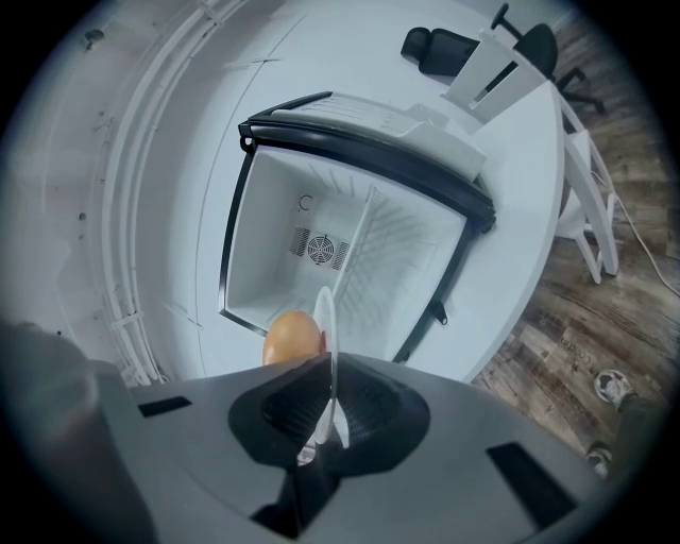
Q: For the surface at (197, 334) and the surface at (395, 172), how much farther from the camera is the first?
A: Subtracting the depth of the surface at (395, 172) from that of the surface at (197, 334) gives 1097 mm.
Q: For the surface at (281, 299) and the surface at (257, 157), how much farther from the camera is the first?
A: Subtracting the depth of the surface at (257, 157) from that of the surface at (281, 299) gives 223 mm.
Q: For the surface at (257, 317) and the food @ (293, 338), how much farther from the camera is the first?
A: Subtracting the depth of the food @ (293, 338) from that of the surface at (257, 317) gives 229 mm.
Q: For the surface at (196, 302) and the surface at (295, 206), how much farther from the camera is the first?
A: Subtracting the depth of the surface at (295, 206) from that of the surface at (196, 302) gives 734 mm.
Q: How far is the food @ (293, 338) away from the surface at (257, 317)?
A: Measured in 3D, the distance from the food @ (293, 338) to the surface at (257, 317) is 281 mm.
